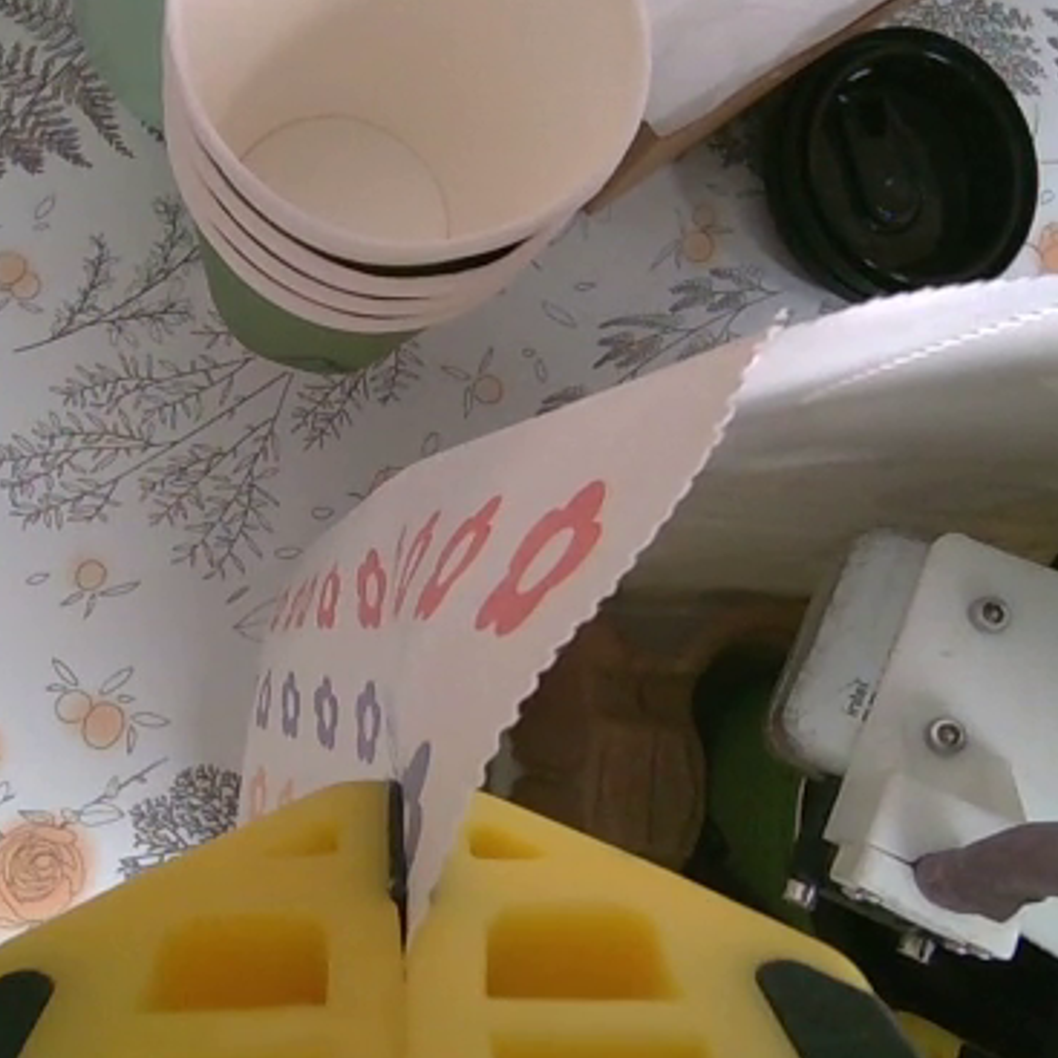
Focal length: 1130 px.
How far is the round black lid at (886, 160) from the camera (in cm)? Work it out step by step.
Actual span ≈ 9.1 cm
Edges: (761, 181), (1031, 138)
Span in pixels = sqrt((1031 - 761)^2 + (181 - 138)^2) = 273 px
Distance from the camera = focal length * actual span / span in pixels = 1130 * 9.1 / 273 = 37.7 cm
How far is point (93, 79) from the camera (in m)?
0.349
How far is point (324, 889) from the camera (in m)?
0.074
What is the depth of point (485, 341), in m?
0.357
